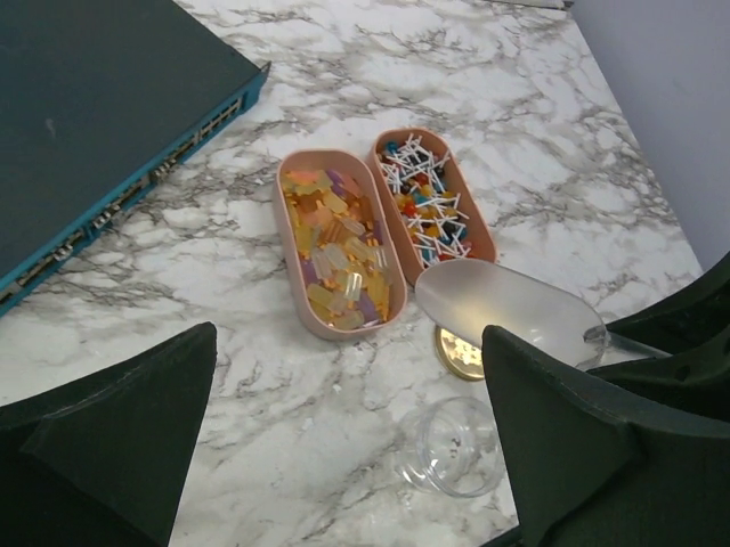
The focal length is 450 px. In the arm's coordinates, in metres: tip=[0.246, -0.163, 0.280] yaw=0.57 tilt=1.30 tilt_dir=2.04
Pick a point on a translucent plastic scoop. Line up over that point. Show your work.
Translucent plastic scoop: at (468, 295)
Where the gripper would land: (247, 418)
Error right in the image ≈ 0.111 m
Error up in the image ≈ 0.063 m
Image right, in the arm's axes = (cos(yaw), sin(yaw)) = (cos(0.57), sin(0.57)) = (0.842, 0.540)
Image up, in the arm's axes = (-sin(yaw), cos(yaw)) = (-0.540, 0.842)
Move = error right × image right + error up × image up = 0.111 × (0.842, 0.540) + 0.063 × (-0.540, 0.842) = (0.059, 0.113) m
New position = tip + move = (0.246, -0.163) + (0.059, 0.113) = (0.305, -0.050) m
Length of the move = √(0.059² + 0.113²) = 0.127 m
Lined up to begin with (within 0.02 m)? 0.127 ≥ 0.02, so no
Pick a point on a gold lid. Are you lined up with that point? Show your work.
Gold lid: at (460, 356)
Where the gripper would land: (247, 418)
Error right in the image ≈ 0.208 m
Error up in the image ≈ 0.070 m
Image right, in the arm's axes = (cos(yaw), sin(yaw)) = (cos(0.57), sin(0.57)) = (0.842, 0.540)
Image up, in the arm's axes = (-sin(yaw), cos(yaw)) = (-0.540, 0.842)
Move = error right × image right + error up × image up = 0.208 × (0.842, 0.540) + 0.070 × (-0.540, 0.842) = (0.137, 0.171) m
New position = tip + move = (0.246, -0.163) + (0.137, 0.171) = (0.383, 0.008) m
Length of the move = √(0.137² + 0.171²) = 0.219 m
Lined up (within 0.02 m)? 0.219 ≥ 0.02, so no
